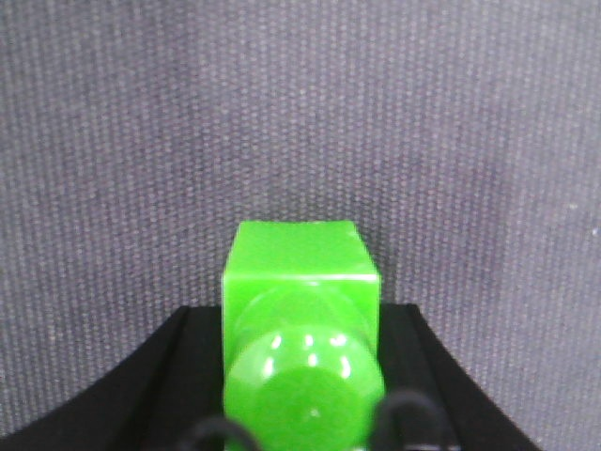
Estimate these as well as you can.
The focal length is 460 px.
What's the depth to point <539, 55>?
Approximately 0.112 meters.
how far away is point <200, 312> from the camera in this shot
Approximately 0.104 meters.
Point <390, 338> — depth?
Approximately 0.093 meters.
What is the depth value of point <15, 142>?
Approximately 0.118 meters.
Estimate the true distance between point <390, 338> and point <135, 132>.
Approximately 0.077 meters.
